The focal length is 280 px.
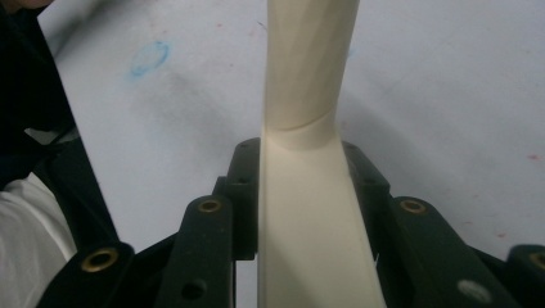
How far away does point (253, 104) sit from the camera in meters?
0.223

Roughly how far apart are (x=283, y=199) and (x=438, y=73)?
0.161 meters

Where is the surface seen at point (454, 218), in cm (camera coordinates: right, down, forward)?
(9.7, 3.5, 14.7)

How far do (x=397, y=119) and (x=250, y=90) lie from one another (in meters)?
0.116

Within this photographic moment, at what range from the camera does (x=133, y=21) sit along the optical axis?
0.341 meters

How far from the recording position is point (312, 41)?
0.240 ft

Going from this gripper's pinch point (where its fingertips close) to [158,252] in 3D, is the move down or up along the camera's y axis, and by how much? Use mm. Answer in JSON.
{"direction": "down", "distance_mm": 17}

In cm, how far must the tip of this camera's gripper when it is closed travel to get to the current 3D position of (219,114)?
13.5

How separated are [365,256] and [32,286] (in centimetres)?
32.0

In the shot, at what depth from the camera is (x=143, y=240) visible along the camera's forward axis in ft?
0.680

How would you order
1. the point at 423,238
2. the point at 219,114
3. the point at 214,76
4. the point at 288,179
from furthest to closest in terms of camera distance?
the point at 214,76, the point at 219,114, the point at 288,179, the point at 423,238

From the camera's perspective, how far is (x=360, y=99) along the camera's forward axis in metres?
0.193

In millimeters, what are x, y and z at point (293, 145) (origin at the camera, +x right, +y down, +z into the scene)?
(7, -3, 94)

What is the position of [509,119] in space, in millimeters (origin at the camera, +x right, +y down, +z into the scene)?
(135, -19, 157)

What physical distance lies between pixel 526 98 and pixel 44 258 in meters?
0.411

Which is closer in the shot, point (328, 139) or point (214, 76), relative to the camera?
point (328, 139)

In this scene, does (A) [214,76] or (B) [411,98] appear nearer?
(B) [411,98]

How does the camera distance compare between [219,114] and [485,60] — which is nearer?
[485,60]

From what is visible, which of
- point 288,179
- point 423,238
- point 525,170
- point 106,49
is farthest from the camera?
point 106,49

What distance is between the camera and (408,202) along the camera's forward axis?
72 mm

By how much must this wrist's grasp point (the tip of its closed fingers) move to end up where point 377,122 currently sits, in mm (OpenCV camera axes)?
(60, -27, 71)

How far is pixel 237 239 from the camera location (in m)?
0.077

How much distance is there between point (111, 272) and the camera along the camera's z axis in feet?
0.178

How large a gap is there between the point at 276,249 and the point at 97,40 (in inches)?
15.73

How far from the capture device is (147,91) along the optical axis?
0.906ft

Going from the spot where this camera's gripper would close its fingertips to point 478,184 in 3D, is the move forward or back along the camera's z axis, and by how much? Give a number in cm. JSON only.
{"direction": "forward", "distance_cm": 3.7}
